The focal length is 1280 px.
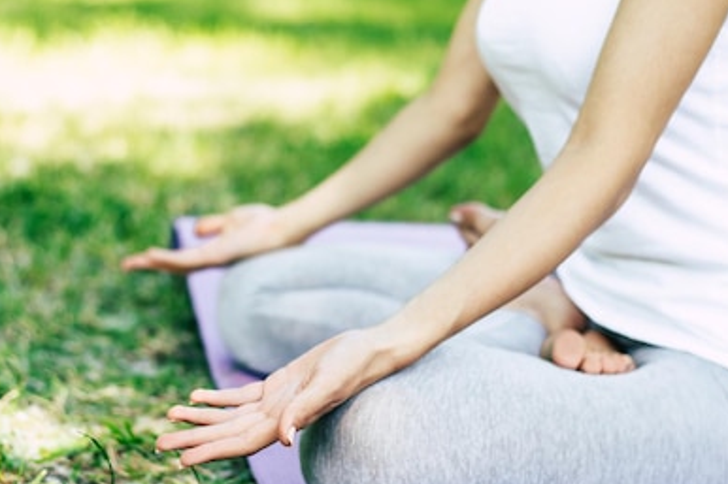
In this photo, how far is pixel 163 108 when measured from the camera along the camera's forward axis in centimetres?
510

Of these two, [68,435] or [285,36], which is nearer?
[68,435]

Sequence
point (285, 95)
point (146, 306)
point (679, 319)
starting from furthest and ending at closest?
point (285, 95) → point (146, 306) → point (679, 319)

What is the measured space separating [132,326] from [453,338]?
1.23m

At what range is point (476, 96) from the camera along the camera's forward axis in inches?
92.3

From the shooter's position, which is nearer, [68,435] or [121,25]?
[68,435]

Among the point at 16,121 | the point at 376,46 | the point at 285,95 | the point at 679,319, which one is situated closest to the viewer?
the point at 679,319

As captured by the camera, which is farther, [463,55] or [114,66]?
[114,66]

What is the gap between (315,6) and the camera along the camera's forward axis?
859 cm

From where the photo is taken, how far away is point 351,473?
5.44 feet

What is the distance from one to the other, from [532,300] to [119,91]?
3551 mm

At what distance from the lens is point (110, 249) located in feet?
10.8

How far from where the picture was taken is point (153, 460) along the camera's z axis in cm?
213

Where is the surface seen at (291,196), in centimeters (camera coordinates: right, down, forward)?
(-22, -14, 392)

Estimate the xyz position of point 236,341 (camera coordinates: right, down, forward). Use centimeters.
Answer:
(-24, 18, 237)

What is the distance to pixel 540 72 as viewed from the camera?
198cm

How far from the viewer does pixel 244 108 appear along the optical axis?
5164mm

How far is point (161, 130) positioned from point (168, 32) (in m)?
2.40

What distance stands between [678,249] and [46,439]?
1.08 meters

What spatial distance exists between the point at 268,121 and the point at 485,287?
3.35 meters

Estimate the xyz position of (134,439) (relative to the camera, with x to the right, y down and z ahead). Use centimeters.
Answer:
(-38, 33, 214)

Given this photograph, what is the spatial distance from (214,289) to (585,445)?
129 centimetres

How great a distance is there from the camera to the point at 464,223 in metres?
2.50
